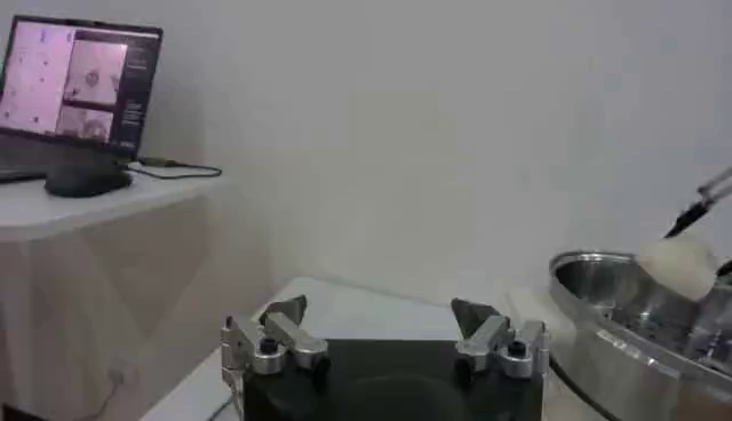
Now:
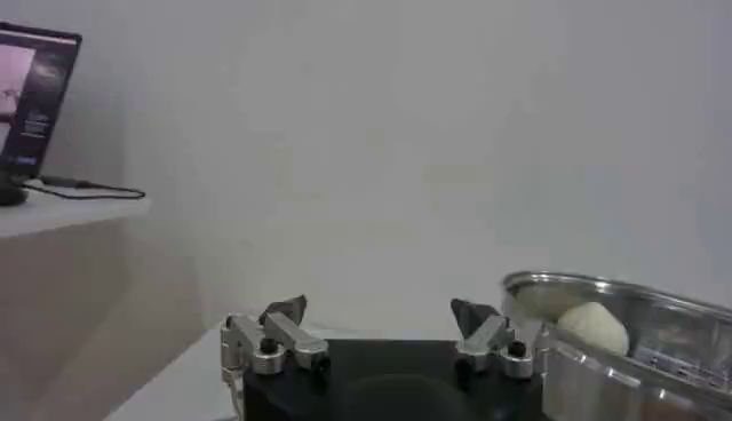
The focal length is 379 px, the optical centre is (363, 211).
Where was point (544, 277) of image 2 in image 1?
[597, 256]
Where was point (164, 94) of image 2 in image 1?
[233, 77]
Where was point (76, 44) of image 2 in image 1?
[158, 37]
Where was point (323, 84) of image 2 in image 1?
[380, 60]
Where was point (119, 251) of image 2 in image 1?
[202, 221]
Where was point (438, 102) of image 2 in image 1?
[498, 74]
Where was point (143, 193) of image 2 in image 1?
[220, 171]
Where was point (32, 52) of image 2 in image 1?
[124, 47]
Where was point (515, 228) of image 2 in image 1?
[577, 203]
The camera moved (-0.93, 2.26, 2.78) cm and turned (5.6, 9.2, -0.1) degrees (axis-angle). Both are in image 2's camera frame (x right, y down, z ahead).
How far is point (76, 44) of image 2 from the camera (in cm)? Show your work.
Match in image 1: (158, 37)
Lens distortion: small
Without the rotation = (158, 37) rotated by (-5.6, -9.2, 0.1) degrees = (82, 64)
Shift in y = 64 - 44 = 20 px
Pixels from centre = 64 - 211 = -147 px
Depth = (focal length × move down - pixels from centre × move ahead) / shift = (379 × 2.26 - (-147) × 2.78) / 20 = (856.54 - (-408.66)) / 20 = 1265.2 / 20 = 63.3 cm
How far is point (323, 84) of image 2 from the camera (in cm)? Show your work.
Match in image 1: (380, 60)
Lens distortion: small
Without the rotation = (380, 60) rotated by (-5.6, -9.2, 0.1) degrees = (320, 101)
Shift in y = 101 - 84 = 17 px
Pixels from centre = 101 - 211 = -110 px
Depth = (focal length × move down - pixels from centre × move ahead) / shift = (379 × 2.26 - (-110) × 2.78) / 17 = (856.54 - (-305.8)) / 17 = 1162.34 / 17 = 68.4 cm
